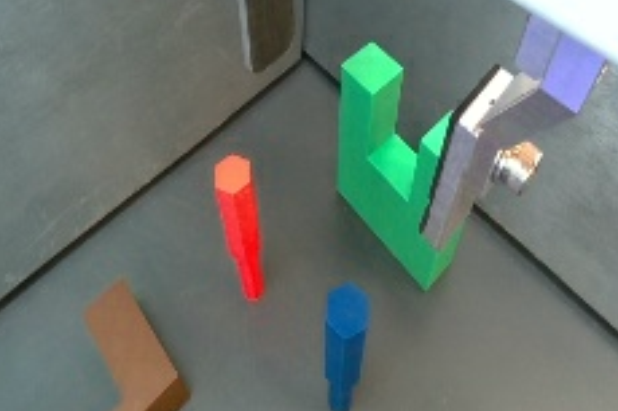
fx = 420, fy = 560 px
Operator: Moving the red peg at (243, 226) horizontally to reach the blue peg at (342, 350): right or left?
Robot: Right.
Operator: On screen, must the blue peg at (342, 350) move down or up to reach the red peg at (243, 226)?
Robot: Up.
Operator: Estimate the width of the red peg at (243, 226): is it above 2 in? Write 1 for yes and 0 for no.
Robot: 0
